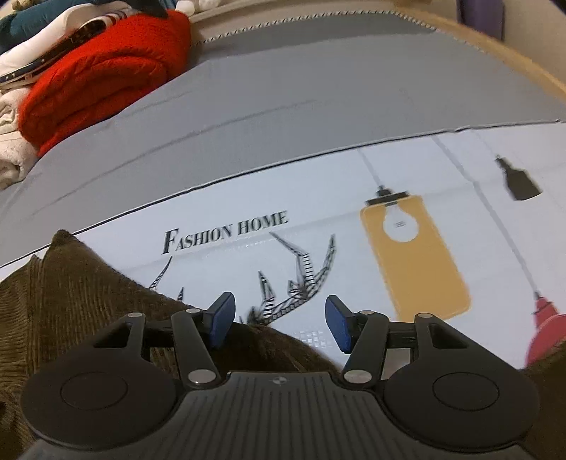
How far is the surface at (435, 269) from me, looking through this camera? Answer in centimeters. Answer in a sentence.
Along the camera's viewing axis, the surface at (435, 269) is 17.3 cm out.
Distance of the surface at (435, 269) relative to the surface at (493, 327)? Answer in centimeters. Answer in a sentence.
The segment joining the surface at (493, 327) and the surface at (435, 269) has a length of 6.5 cm.
Range to the surface at (403, 109)? Answer in centimeters. Answer in a sentence.
From the viewpoint of this photo, the surface at (403, 109) is 29.6 cm away.
